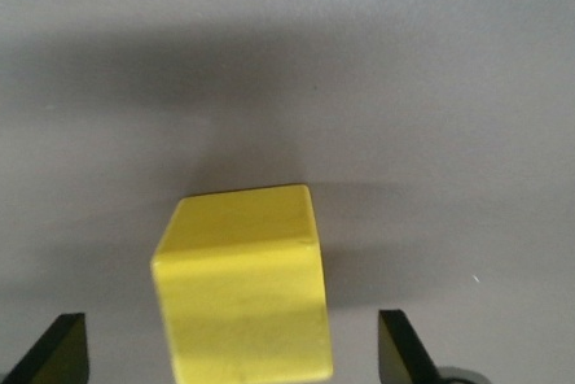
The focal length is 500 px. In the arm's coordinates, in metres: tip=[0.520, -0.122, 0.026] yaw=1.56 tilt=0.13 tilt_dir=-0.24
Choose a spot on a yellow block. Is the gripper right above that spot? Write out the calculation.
Yellow block: pixel (245, 287)
Going straight down, the gripper lands at: (233, 320)
Gap right in the image ≈ 0.005 m
Gap up in the image ≈ 0.017 m
Image right, in the arm's axes = (cos(yaw), sin(yaw)) = (cos(1.56), sin(1.56)) = (0.011, 1.000)
Image up, in the arm's axes = (-sin(yaw), cos(yaw)) = (-1.000, 0.011)
Move = gap right * image right + gap up * image up = 0.005 * (0.011, 1.000) + 0.017 * (-1.000, 0.011) = (-0.017, 0.005) m
Target = tip + move = (0.520, -0.122) + (-0.017, 0.005) = (0.503, -0.117) m
Length of the move = sqrt((-0.017)^2 + 0.005^2) = 0.018 m
Lined up (within 0.02 m)? 0.018 < 0.02, so yes
